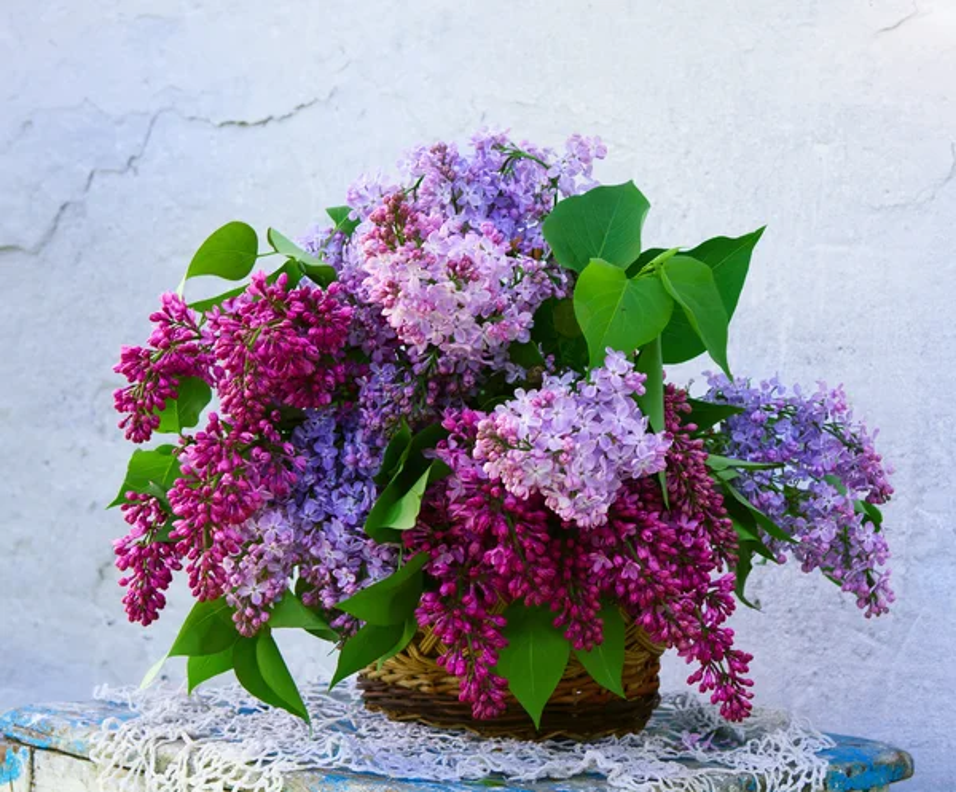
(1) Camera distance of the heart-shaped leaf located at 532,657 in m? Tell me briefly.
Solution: That's 1.23 m.
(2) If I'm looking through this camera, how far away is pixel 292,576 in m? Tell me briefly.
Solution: About 1.25 m from the camera.
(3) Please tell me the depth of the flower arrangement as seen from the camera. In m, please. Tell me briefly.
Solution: 1.18 m.
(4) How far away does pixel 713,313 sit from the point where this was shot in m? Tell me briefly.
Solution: The camera is 1.19 m from pixel 713,313.
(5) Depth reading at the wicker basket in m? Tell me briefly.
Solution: Its depth is about 1.32 m.
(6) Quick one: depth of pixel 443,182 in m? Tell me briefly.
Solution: Maybe 1.29 m.
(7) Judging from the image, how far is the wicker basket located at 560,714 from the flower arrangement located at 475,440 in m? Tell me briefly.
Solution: approx 0.25 m
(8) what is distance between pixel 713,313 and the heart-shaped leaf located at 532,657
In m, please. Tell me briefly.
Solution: Somewhere around 0.26 m.
